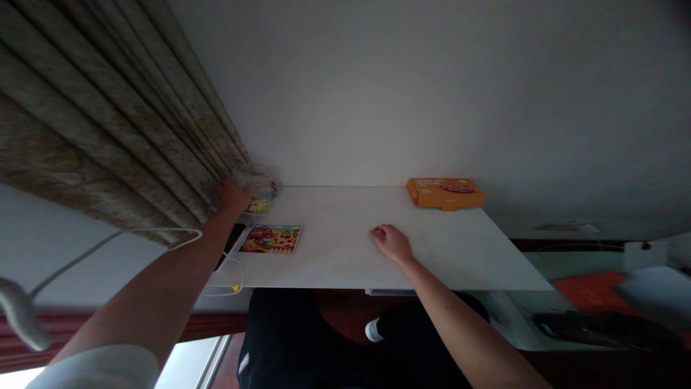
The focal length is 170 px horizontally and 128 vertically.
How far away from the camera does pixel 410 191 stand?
651mm

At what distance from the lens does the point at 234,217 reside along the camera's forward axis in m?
0.407

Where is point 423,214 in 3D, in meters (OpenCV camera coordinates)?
(0.278, 0.089, 0.577)

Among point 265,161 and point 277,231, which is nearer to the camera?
point 277,231

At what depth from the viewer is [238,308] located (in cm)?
49.7

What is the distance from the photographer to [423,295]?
1.097 ft

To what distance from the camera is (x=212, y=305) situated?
18.11 inches

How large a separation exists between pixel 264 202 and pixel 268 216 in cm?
6.8

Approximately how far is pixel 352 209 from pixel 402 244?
227 mm

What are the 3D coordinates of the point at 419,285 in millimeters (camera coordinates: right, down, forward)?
(157, 244, 343)

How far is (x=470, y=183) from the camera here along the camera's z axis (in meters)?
0.614

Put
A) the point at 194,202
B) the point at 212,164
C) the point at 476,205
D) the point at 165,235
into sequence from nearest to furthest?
the point at 165,235
the point at 194,202
the point at 212,164
the point at 476,205

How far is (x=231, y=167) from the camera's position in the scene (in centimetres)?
56.3

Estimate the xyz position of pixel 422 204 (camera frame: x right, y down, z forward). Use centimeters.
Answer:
(27.6, 4.5, 58.2)

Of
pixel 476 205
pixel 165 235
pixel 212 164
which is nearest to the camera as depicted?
pixel 165 235

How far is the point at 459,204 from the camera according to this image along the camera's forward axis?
584 mm

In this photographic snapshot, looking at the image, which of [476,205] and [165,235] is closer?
[165,235]

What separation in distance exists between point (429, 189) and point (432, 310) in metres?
0.446

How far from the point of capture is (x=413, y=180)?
65.1 cm

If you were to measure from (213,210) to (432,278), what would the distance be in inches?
24.56

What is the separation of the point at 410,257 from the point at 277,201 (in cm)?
50.6

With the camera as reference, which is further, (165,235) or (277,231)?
(277,231)

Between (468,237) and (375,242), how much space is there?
0.935 feet
